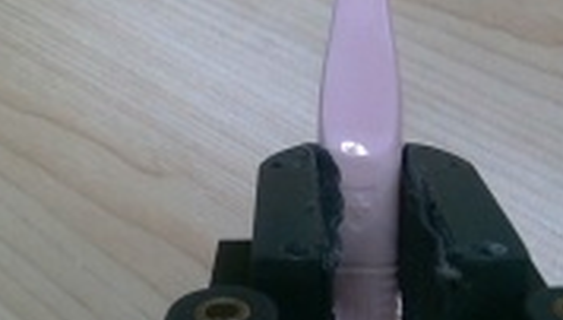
- Let me know the depth of pixel 216,80. Answer in cm.
= 20.8
- Depth comparison between pixel 264,283 and pixel 45,293: which is farther?
= pixel 45,293
- How far off is pixel 216,80 from pixel 178,102? Answer in cm.
= 1.3
